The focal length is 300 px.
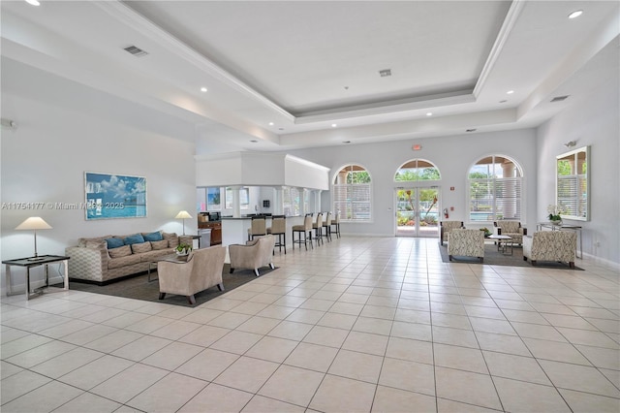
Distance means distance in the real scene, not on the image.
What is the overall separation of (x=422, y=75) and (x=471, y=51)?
1230mm

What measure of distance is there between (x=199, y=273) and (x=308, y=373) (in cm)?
253

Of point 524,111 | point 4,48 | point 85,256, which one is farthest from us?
point 524,111

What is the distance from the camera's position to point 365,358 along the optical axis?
8.82 feet

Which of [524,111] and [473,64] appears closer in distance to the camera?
[473,64]

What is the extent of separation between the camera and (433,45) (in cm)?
554

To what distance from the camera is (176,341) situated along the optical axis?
3.09 m

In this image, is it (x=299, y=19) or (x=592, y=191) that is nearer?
(x=299, y=19)

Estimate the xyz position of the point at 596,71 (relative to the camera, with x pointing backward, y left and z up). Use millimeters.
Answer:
(-5367, -5169, 2440)

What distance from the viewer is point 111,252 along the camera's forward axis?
228 inches

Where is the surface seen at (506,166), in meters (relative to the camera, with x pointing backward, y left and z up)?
(-10.53, -6.95, 1.42)

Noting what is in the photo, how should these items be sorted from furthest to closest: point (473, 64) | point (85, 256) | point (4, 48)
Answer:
point (473, 64) > point (85, 256) > point (4, 48)

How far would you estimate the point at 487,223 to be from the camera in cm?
1067

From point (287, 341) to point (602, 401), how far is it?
2.46 metres

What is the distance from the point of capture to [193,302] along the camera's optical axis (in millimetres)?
4234

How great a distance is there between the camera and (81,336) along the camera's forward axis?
10.7 feet

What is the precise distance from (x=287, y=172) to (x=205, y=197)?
18.8ft

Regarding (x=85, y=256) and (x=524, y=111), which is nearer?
(x=85, y=256)

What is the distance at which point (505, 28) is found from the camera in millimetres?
4703

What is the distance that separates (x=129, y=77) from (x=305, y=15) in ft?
12.3

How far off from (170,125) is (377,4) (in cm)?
589

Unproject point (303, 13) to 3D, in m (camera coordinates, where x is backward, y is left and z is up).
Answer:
(-4.49, 0.10, 2.92)

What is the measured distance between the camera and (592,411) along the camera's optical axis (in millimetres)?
1981
